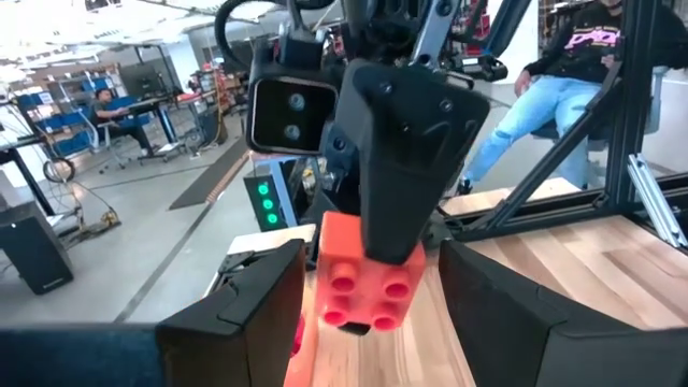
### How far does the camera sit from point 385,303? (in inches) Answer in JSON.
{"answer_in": 5.0}

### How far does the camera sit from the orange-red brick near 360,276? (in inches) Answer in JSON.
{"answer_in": 4.7}

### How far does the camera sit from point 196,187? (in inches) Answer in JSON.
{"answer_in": 174.9}

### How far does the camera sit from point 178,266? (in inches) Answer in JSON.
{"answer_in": 105.1}

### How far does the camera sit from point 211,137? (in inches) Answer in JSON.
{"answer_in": 242.1}

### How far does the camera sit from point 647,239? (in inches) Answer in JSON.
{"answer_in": 21.1}

